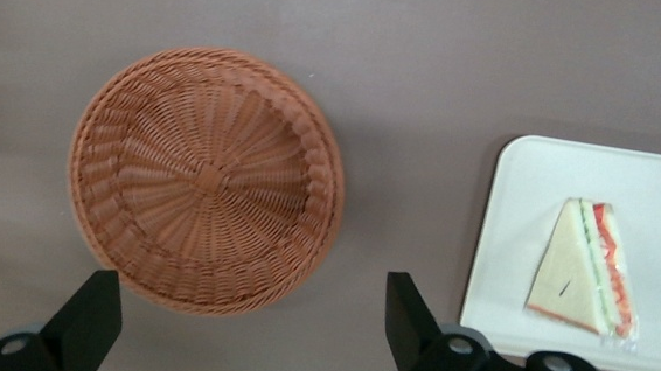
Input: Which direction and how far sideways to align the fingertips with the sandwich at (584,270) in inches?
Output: 12.4 inches to the right.
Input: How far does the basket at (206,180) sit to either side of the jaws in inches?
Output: 3.2 inches to the left.
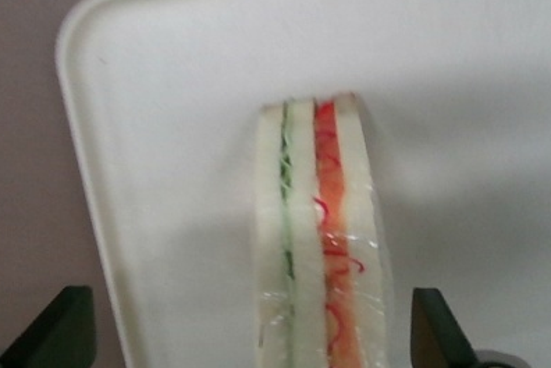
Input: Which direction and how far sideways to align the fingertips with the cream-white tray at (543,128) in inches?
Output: 5.3 inches to the right.
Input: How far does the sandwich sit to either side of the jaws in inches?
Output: 0.9 inches to the right.
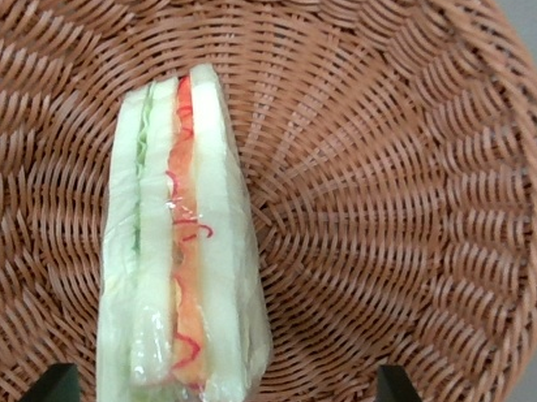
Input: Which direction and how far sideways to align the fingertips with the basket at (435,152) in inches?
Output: 3.8 inches to the right.
